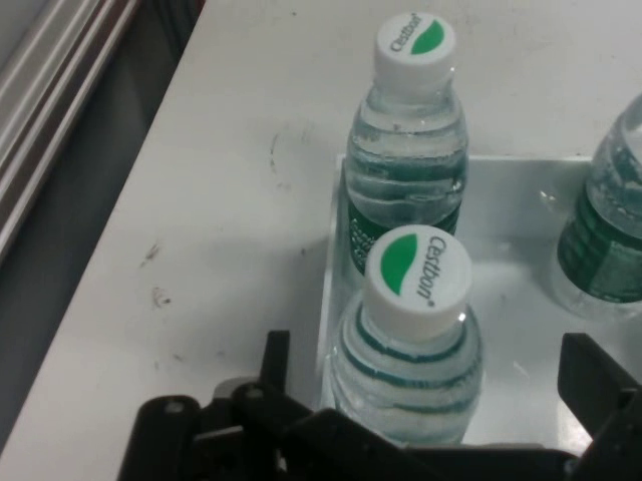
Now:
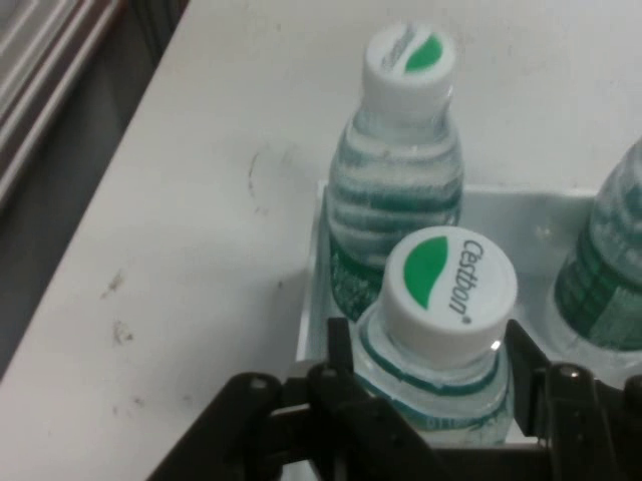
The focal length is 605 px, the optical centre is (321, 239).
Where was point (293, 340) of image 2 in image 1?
[317, 303]
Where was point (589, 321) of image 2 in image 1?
[589, 275]
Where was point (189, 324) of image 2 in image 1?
[221, 291]
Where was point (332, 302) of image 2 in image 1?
[352, 263]
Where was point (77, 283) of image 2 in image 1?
[118, 257]
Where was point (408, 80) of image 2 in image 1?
[414, 61]
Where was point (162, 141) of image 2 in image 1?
[188, 124]
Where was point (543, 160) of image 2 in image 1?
[548, 130]
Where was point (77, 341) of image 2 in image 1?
[122, 308]
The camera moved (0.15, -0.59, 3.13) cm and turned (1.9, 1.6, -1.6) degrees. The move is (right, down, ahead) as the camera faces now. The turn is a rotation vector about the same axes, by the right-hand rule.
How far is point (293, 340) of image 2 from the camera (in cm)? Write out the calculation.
Same point in image 1: (317, 303)
Lens distortion: small
Without the rotation = (317, 303) rotated by (-1.9, -1.6, 1.6) degrees = (298, 323)
Shift in y = 323 - 340 = -17 px
Pixels from centre = 323 - 239 = 84 px
Depth = (focal length * move down - pixels from centre * move ahead) / shift = (605 * (-0.59) - 84 * 3.13) / (-17) = (-356.95 - 262.92) / (-17) = -619.87 / (-17) = 36.5 cm
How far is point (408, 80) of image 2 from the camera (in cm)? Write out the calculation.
Same point in image 1: (414, 61)
Lens distortion: small
Without the rotation = (414, 61) rotated by (-1.9, -1.6, 1.6) degrees = (401, 86)
Shift in x = 401 - 408 = -7 px, too small to triangulate
Depth by eye ≈ 20.7 cm
